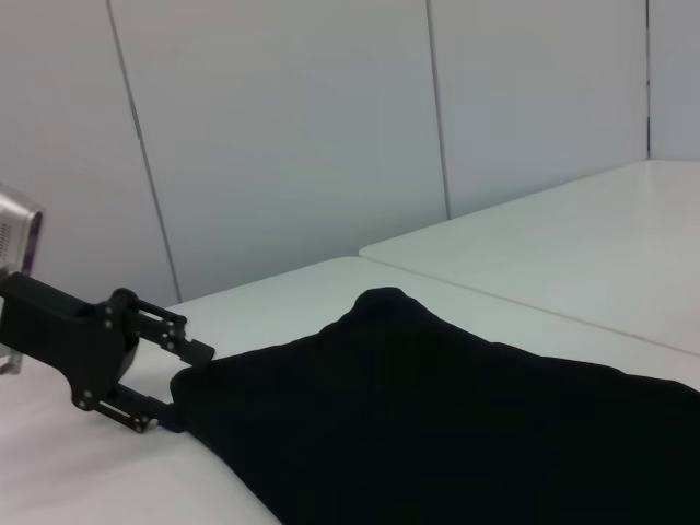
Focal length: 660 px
Is point [547, 97] more in the foreground than point [666, 477]? Return JSON.
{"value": false}
So how far away from us is point [580, 59] in this picture in metres? Return JSON.
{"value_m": 1.007}
Point [662, 296] and point [294, 161]: which one is nearer to the camera? Return JSON.
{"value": "point [662, 296]"}
Distance of point [171, 50] from the lens in metres? Return JSON.
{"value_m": 0.767}
How far back from the lens is point [440, 58] in metres? Return JSON.
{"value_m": 0.907}
Kindly provide the distance between point [662, 296] and point [171, 50]. I need it in metres. Return JSON.
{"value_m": 0.581}
